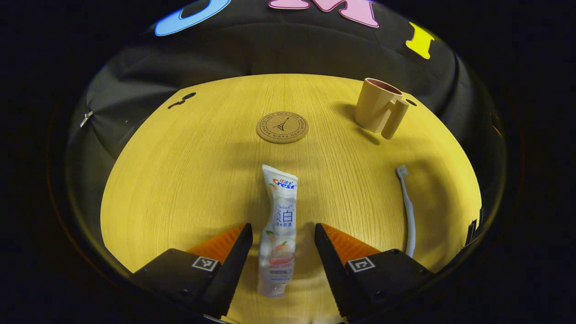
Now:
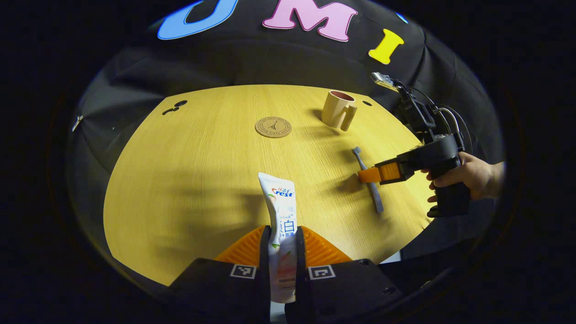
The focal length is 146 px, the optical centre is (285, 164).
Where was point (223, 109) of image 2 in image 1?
[228, 102]
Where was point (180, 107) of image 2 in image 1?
[186, 100]
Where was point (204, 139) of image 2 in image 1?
[192, 141]
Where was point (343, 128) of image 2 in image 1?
[386, 133]
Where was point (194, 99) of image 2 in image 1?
[202, 91]
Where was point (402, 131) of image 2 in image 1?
[447, 141]
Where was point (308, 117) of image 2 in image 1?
[336, 114]
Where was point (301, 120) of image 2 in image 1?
[325, 118]
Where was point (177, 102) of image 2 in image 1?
[186, 95]
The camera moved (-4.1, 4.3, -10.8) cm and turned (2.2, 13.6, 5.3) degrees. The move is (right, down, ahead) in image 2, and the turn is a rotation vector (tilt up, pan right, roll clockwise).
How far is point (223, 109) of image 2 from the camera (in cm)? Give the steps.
Same point in image 1: (228, 102)
Lens distortion: too large to triangulate
Depth by eye ~ 38.5 cm
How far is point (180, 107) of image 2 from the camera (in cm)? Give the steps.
Same point in image 1: (186, 100)
Lens distortion: too large to triangulate
Depth by eye ~ 37.2 cm
